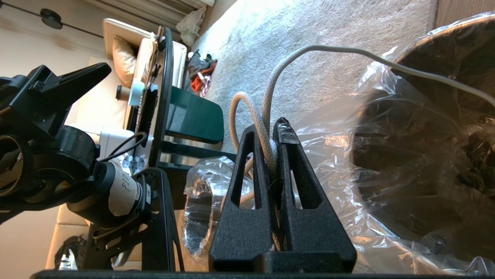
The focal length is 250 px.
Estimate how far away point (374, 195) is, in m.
0.252
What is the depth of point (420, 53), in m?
0.231
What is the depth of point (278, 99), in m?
0.945
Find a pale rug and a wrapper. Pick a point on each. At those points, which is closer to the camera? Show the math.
Pale rug: pixel (263, 28), depth ≈ 115.4 cm
Wrapper: pixel (210, 174), depth ≈ 60.1 cm
Compare the depths: 60.1 < 115.4
Closer to the camera: wrapper
